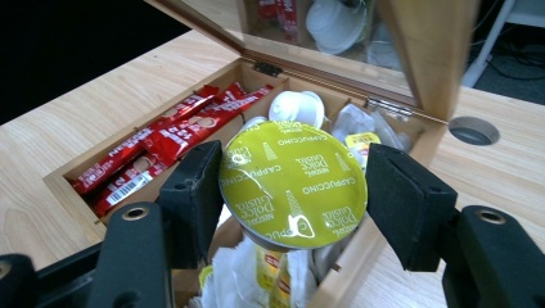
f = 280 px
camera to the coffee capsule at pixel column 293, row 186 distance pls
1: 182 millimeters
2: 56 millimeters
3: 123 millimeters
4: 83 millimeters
4: 83 millimeters
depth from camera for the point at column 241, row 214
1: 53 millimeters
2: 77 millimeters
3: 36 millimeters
2: 77 millimeters
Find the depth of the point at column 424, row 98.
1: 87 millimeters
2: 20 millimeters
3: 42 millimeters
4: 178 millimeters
4: 178 millimeters
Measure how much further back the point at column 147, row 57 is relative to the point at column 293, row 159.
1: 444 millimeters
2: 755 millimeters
1: 444 millimeters
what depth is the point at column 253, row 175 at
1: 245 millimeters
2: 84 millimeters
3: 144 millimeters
2: 84 millimeters
